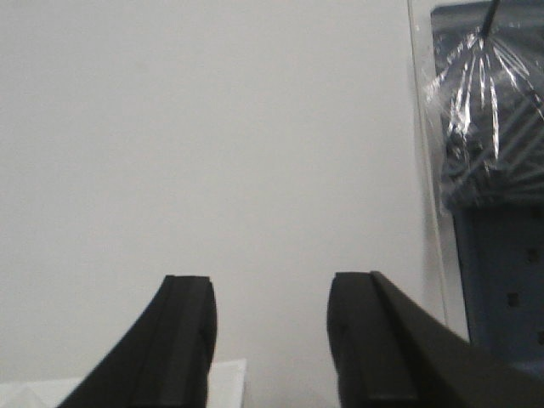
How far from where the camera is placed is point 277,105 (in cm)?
62.6

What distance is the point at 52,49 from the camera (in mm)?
637

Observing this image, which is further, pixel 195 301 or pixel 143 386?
pixel 195 301

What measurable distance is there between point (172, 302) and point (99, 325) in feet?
2.039

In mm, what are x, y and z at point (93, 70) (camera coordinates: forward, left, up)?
(636, 270, 183)

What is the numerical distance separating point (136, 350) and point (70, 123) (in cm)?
63.8

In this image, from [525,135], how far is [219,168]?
1.349 ft

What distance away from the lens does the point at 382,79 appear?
0.619 metres

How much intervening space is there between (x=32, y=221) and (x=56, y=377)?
0.798 feet

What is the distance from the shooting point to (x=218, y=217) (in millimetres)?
632

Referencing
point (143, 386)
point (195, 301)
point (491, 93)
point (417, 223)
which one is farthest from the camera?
point (417, 223)

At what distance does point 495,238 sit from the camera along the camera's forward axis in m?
0.583

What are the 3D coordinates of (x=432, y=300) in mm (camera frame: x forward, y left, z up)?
(619, -235, -162)

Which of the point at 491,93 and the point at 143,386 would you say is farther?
the point at 491,93

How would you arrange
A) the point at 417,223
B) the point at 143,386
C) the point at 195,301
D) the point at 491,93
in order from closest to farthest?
the point at 143,386 < the point at 195,301 < the point at 491,93 < the point at 417,223

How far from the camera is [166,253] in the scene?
2.088 ft

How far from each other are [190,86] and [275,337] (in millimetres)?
398

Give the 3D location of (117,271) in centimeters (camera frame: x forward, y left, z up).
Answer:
(64.0, 23.6, -12.3)

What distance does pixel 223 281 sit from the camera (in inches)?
24.88

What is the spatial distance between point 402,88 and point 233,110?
252mm

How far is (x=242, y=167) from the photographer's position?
63.0 cm

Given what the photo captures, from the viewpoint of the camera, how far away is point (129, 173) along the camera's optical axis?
0.638 meters

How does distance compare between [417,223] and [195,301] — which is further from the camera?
[417,223]
